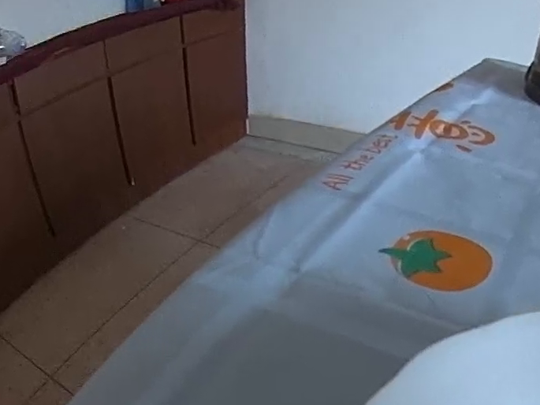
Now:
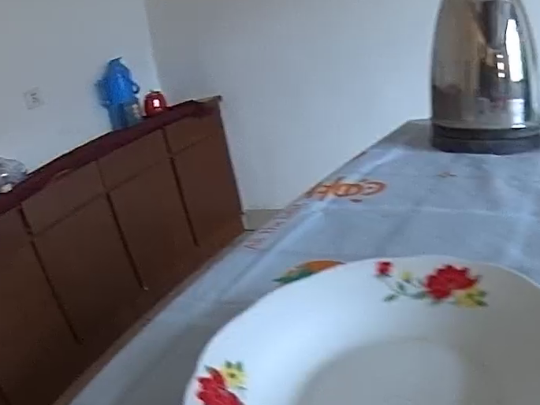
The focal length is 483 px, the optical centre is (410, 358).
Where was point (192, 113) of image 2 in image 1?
[215, 6]
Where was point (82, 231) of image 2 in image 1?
[74, 114]
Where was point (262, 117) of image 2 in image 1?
[288, 21]
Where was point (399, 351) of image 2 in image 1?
out of view
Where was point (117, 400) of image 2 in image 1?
out of view
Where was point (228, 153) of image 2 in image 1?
[243, 52]
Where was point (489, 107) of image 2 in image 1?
out of view
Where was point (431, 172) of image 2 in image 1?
out of view
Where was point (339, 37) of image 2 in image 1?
out of view
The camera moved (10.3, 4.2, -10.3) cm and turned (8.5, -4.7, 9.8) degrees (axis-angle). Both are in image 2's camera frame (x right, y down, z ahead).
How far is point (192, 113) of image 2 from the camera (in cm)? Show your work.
Same point in image 1: (215, 6)
Lens distortion: too large to triangulate
Depth by eye ≈ 191.4 cm
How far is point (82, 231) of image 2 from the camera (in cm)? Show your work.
Same point in image 1: (74, 114)
Lens distortion: too large to triangulate
Depth by eye ≈ 152.1 cm
